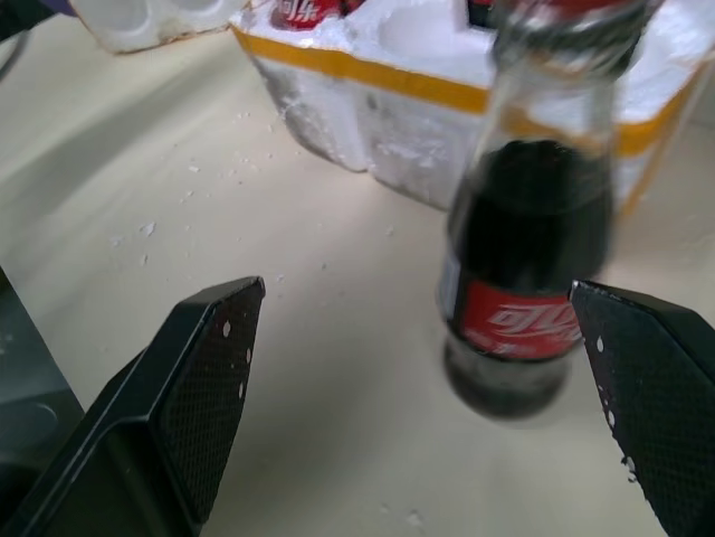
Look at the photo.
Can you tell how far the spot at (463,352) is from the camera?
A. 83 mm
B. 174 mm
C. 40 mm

B

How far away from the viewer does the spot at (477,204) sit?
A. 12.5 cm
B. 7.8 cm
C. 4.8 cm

A

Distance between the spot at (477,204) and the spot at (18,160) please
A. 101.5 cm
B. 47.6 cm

B

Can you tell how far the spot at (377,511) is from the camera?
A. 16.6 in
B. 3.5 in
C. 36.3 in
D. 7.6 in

D

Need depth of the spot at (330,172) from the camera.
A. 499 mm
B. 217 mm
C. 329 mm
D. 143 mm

C

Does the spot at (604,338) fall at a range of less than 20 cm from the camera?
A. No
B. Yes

B

